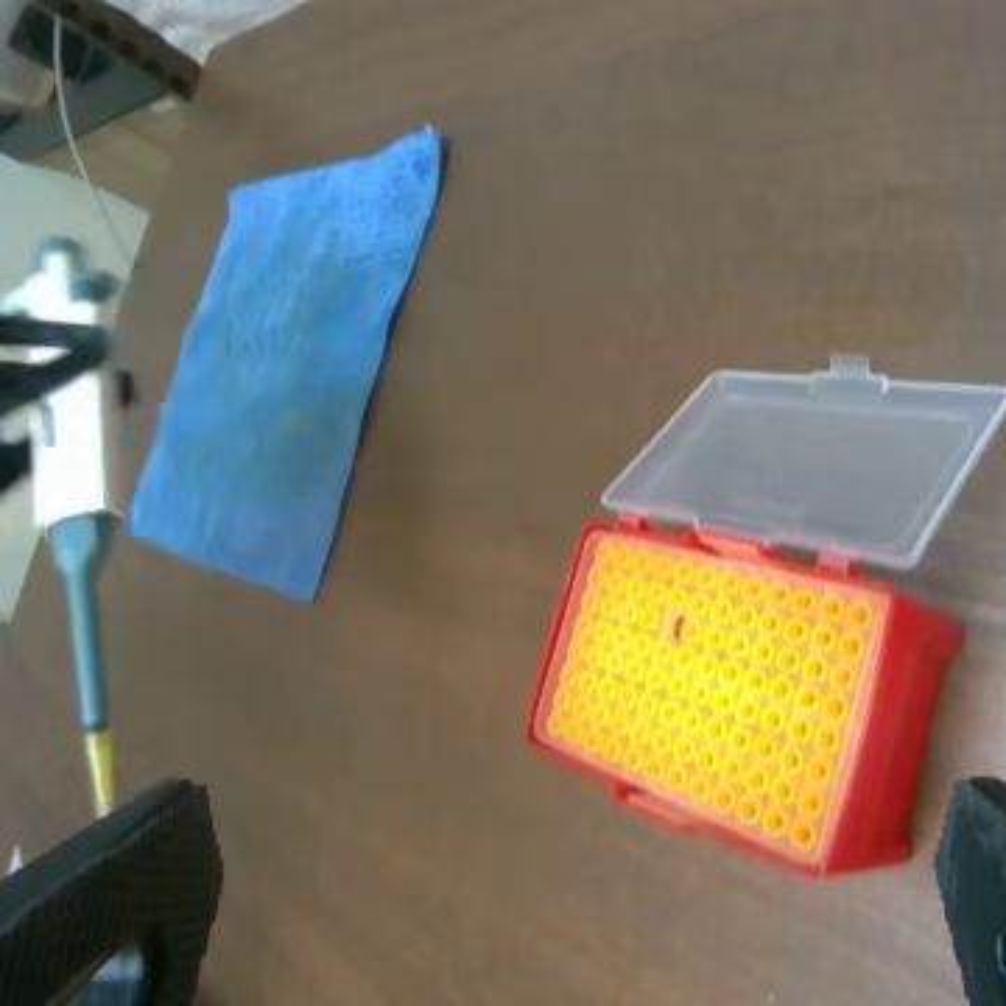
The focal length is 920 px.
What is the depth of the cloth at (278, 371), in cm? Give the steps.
Real size ≈ 30.1 cm
Edges: (219, 568), (342, 162)
Size in pixels = √((342 - 219)² + (568 - 162)²) = 424 px
Distance from the camera = focal length × real size / size in pixels = 920 × 30.1 / 424 = 65.3 cm
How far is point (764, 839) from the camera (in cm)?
25.9
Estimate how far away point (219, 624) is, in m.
0.612
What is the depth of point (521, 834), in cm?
39.6
